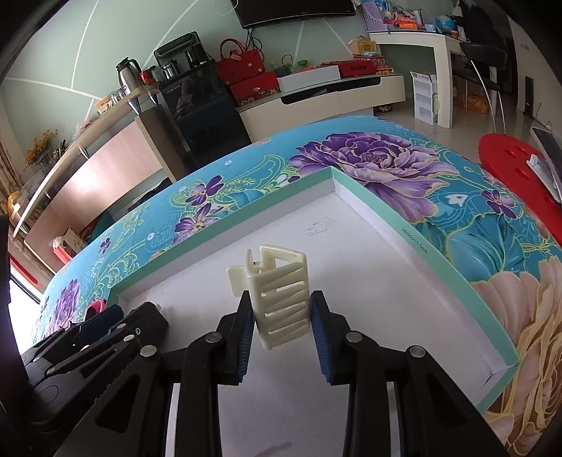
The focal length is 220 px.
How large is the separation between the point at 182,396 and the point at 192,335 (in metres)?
0.125

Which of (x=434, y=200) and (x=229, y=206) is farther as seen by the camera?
(x=229, y=206)

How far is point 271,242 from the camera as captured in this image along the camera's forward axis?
20.1 centimetres

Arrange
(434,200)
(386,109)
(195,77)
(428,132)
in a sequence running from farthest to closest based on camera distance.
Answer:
1. (386,109)
2. (428,132)
3. (195,77)
4. (434,200)

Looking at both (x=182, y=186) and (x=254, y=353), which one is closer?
(x=254, y=353)

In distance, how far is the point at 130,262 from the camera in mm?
265

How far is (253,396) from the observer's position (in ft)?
0.376

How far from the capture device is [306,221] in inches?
8.03

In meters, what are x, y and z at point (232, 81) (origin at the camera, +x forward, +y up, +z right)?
(1.052, 1.008, -0.299)

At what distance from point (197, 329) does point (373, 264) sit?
15.2 centimetres

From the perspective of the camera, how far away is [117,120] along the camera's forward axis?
940mm

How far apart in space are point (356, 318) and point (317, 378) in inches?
1.84

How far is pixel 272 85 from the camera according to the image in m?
1.122

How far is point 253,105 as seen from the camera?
3.503 ft

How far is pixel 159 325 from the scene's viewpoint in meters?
0.155

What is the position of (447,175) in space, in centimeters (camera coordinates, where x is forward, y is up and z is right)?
(17.9, 7.4, 18.9)

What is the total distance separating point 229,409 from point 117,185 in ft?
5.291
